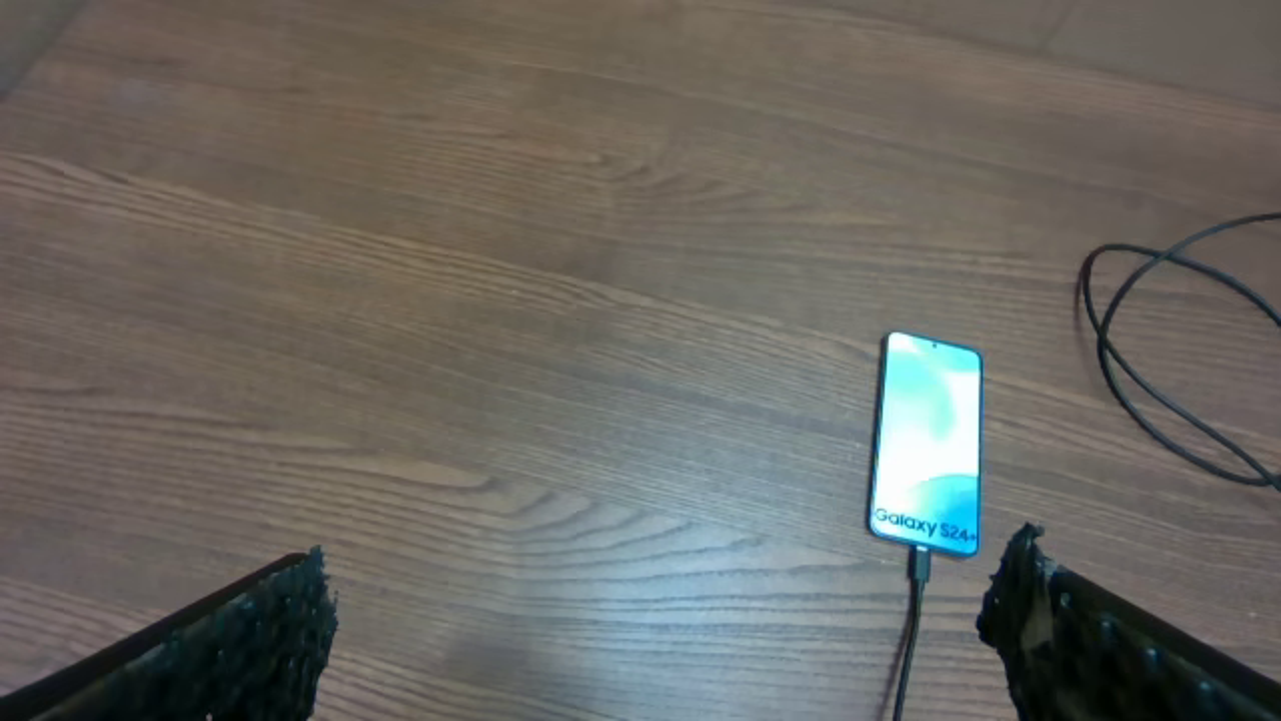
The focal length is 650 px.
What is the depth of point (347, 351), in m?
0.455
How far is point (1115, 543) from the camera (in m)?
0.451
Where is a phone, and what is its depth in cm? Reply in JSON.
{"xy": [927, 457], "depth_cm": 45.8}
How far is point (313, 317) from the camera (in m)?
0.463
